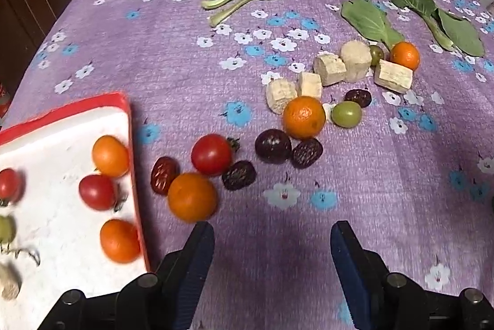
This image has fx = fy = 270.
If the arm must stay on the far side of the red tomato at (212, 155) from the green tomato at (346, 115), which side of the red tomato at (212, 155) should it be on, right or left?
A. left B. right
A.
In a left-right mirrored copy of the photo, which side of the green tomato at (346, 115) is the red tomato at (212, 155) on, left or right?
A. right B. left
A.
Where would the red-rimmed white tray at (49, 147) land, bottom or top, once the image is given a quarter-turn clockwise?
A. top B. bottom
A.
